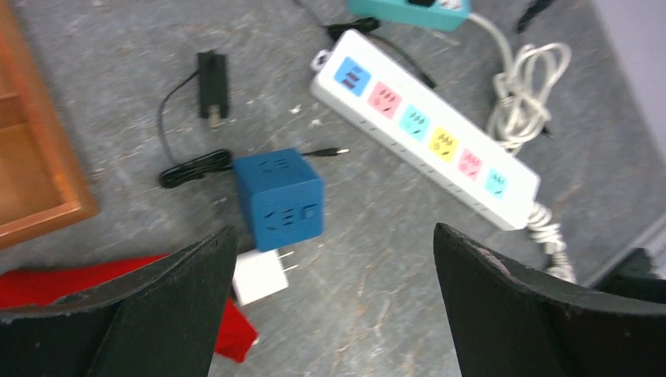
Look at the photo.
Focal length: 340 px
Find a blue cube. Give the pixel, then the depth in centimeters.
279,195, 26 centimeters
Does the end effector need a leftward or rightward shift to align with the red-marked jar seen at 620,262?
I can't find the red-marked jar in this picture.
